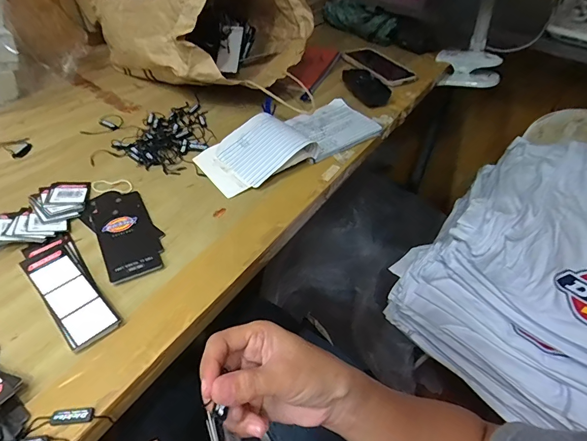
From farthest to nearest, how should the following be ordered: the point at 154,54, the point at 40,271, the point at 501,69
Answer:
the point at 501,69, the point at 154,54, the point at 40,271

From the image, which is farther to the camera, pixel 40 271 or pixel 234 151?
pixel 234 151

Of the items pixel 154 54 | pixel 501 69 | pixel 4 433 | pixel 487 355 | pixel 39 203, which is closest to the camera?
pixel 4 433

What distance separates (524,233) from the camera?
25.83 inches

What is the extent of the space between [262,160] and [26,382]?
330mm

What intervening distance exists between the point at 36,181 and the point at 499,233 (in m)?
0.697

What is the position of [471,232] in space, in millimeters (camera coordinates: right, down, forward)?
(315, 22, 668)

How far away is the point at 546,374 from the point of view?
683 mm

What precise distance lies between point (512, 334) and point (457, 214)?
28.8cm

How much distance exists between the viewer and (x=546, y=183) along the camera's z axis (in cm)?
75.2

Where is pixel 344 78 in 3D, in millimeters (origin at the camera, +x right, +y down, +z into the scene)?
(96, -266, 708)

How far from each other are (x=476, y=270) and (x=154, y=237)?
552 mm

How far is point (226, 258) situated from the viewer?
0.398 meters

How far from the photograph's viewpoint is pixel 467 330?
2.437 ft

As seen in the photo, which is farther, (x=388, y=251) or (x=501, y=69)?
(x=388, y=251)

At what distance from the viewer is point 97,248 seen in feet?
1.287

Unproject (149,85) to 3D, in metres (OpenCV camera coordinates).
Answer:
(-0.253, -0.237, 0.662)

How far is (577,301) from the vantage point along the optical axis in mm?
664

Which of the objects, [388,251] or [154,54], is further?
[388,251]

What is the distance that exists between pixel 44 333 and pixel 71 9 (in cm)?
64.5

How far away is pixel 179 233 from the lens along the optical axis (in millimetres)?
419

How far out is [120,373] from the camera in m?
0.307

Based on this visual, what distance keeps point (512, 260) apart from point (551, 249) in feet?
0.262
